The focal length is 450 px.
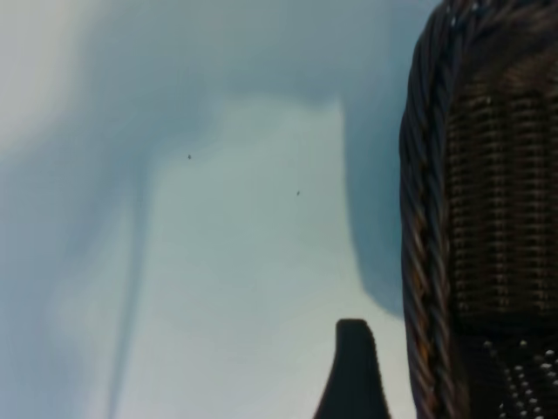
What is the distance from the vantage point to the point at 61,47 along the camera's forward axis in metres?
0.238

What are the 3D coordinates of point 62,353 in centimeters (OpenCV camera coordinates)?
(-12.3, 8.6, 25.2)

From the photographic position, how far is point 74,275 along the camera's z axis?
24.8cm

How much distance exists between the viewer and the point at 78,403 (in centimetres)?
25.4

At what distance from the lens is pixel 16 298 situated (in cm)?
25.0

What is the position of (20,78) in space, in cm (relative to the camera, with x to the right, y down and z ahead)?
(-13.9, -6.3, 23.9)

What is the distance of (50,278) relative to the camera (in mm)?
249

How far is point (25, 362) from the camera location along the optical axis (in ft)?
0.829

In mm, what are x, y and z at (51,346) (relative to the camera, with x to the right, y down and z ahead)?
(-129, 82, 252)

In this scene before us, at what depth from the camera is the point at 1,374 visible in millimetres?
253

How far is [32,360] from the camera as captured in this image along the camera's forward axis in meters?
0.252

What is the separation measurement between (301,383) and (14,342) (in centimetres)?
16.0

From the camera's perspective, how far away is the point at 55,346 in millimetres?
252
